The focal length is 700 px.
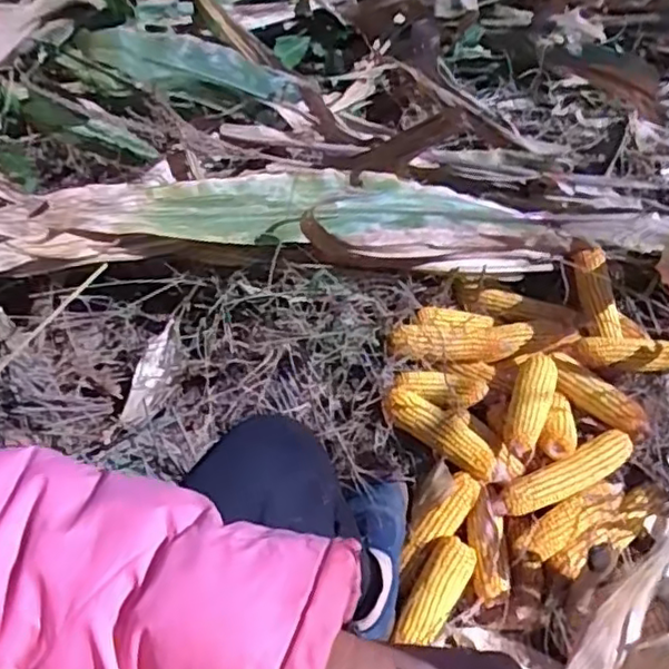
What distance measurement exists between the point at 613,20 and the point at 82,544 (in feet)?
5.76

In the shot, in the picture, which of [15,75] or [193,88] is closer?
[15,75]

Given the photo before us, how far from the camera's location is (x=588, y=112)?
65.08 inches

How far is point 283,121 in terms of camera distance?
4.039 ft

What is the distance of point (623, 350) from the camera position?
41.39 inches

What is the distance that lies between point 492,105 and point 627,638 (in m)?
1.50

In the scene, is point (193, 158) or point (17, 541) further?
point (193, 158)

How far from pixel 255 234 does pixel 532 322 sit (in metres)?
0.45

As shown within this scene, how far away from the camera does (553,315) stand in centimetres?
109.7

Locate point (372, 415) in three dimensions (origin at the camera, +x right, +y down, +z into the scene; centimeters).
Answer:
(5.3, 11.3, 98.0)

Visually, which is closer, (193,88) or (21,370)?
(21,370)

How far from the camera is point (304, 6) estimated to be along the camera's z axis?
1486mm

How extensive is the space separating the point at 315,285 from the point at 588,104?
1016 millimetres

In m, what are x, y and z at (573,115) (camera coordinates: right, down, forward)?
(0.543, -0.497, 1.573)

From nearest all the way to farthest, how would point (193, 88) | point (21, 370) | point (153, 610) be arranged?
point (153, 610) < point (21, 370) < point (193, 88)

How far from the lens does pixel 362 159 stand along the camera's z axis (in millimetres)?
1032

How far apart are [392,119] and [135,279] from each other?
701 millimetres

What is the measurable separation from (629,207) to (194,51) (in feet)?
2.49

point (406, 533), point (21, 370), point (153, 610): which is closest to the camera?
point (153, 610)

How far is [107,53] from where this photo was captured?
3.676 ft

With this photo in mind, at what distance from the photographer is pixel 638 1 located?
165.7 centimetres

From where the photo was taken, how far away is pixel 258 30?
1.49 meters

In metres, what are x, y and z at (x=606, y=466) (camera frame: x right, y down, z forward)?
(0.367, 0.179, 0.937)
